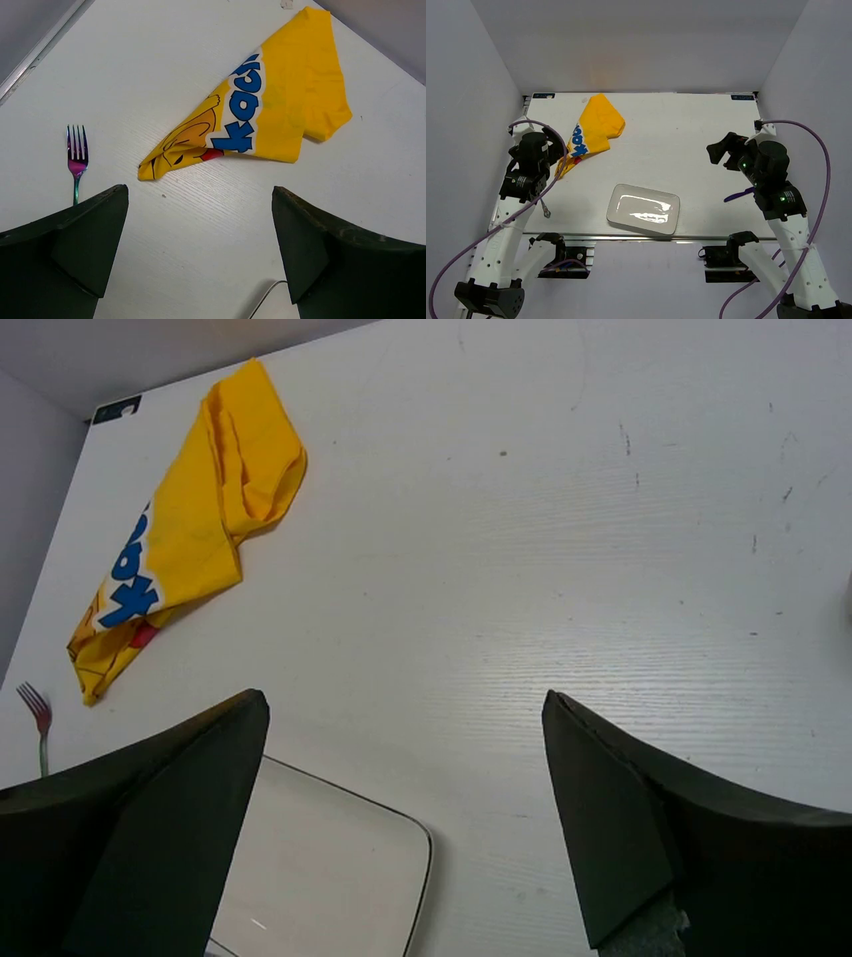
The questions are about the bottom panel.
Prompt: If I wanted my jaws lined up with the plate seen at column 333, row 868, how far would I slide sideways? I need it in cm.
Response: left by 7.3

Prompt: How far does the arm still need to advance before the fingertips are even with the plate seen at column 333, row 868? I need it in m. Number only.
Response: 0.049

